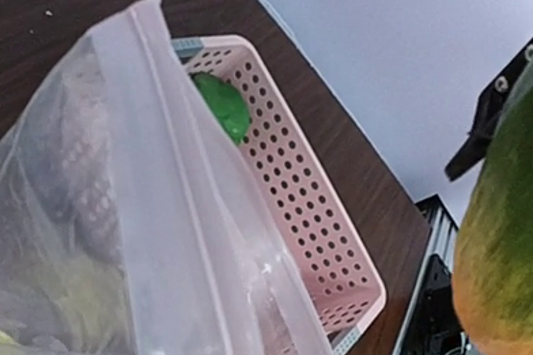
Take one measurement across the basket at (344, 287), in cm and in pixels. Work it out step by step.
Physical size ≈ 29.7 cm
Opposite edges: (211, 36), (366, 328)
Size in the image = √((366 - 211)² + (328 - 36)²) = 331 px
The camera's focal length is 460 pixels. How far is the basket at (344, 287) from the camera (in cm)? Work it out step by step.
Depth = focal length · physical size / size in the image = 460 · 29.7 / 331 = 41.3 cm
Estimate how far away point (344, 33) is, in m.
0.666
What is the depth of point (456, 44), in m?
0.600
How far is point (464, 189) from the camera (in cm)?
73.1
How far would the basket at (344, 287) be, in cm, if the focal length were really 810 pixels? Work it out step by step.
Depth = focal length · physical size / size in the image = 810 · 29.7 / 331 = 72.7 cm
